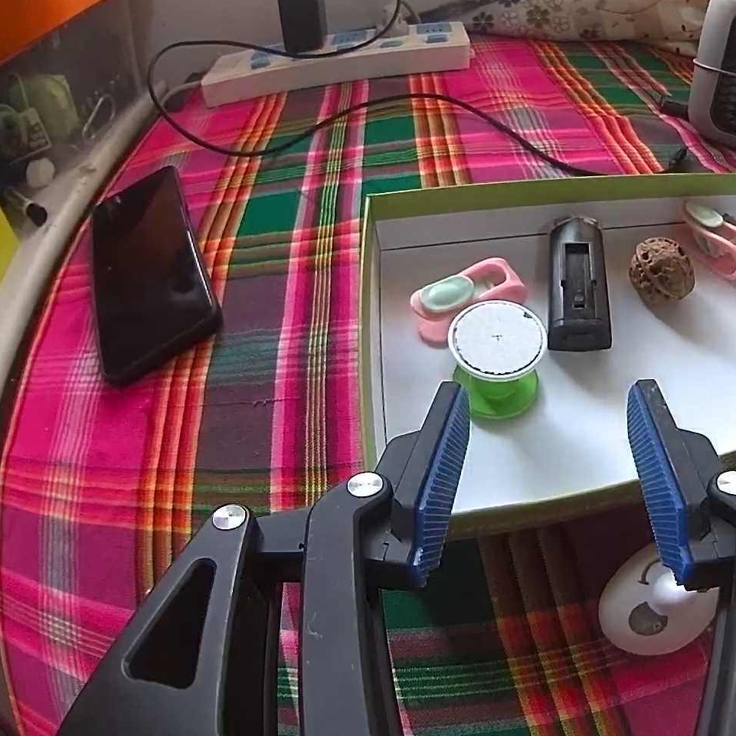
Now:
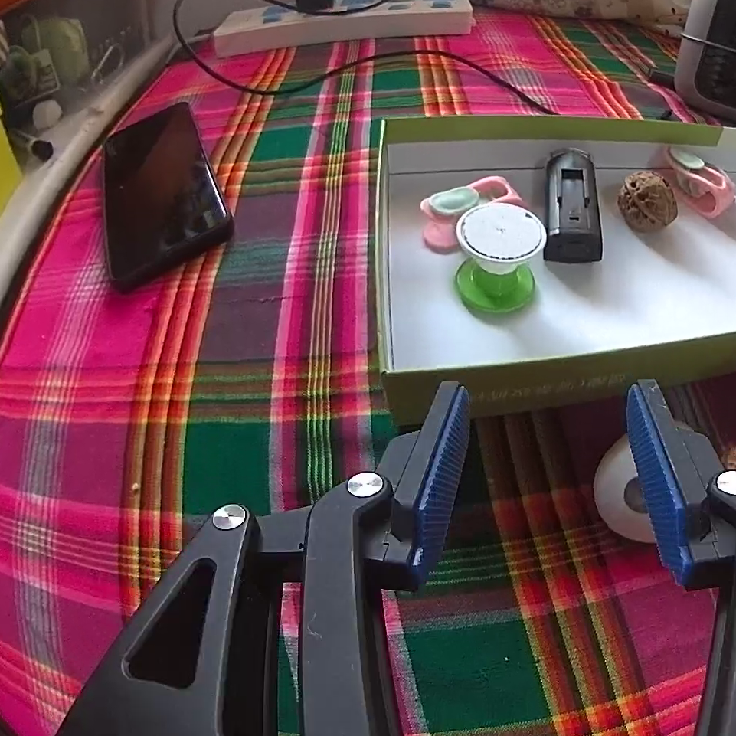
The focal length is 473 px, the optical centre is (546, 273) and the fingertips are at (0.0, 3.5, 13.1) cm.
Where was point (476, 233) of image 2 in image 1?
[470, 343]
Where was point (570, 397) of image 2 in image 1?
[577, 515]
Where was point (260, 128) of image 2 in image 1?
[247, 194]
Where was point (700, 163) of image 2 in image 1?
[718, 219]
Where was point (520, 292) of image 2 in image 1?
[522, 395]
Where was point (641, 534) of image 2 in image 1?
[646, 649]
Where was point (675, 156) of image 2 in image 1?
[691, 212]
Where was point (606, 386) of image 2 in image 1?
[613, 503]
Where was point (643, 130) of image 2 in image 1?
[655, 184]
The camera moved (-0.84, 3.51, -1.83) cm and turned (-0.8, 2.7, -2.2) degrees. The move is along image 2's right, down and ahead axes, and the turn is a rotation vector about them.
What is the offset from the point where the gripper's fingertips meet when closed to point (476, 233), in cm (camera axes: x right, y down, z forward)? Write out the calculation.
Match in image 1: (470, 343)
Lens distortion: small
Without the rotation = (470, 343) rotated by (0.8, -2.7, 2.2) degrees = (445, 333)
Disparity in y = 333 - 233 = 100 px
Pixels from centre = 333 - 273 = 60 px
Depth = (focal length * move down - pixels from centre * move ahead) / disparity = (473 * 3.51 - 60 * (-1.83)) / 100 = (1660.23 - (-109.8)) / 100 = 1770.03 / 100 = 17.7 cm
Right of the camera = (x - centre x) * depth / focal length = (476 - 546) * 17.7 / 473 = -2.6 cm
Down from the camera = (y - centre y) * depth / focal length = (233 - 273) * 17.7 / 473 = -1.5 cm
From the fingertips = (right, down, depth) - fingertips = (-2.6, -1.5, 17.7) - (0.0, 3.5, 13.1) = (-2.6, -5.0, 4.6) cm
Would closing now pinch that exact spot? no
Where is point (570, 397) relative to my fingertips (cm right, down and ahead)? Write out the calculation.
Match in image 1: (577, 515)
Lens distortion: too large to triangulate
Depth ≈ 16.4 cm
Right of the camera = (x - centre x) * depth / focal length = (570 - 546) * 16.4 / 473 = 0.8 cm
Down from the camera = (y - centre y) * depth / focal length = (397 - 273) * 16.4 / 473 = 4.3 cm
From the fingertips = (right, down, depth) - fingertips = (0.8, 4.3, 16.4) - (0.0, 3.5, 13.1) = (0.8, 0.8, 3.3) cm
Would closing now pinch that exact spot? no
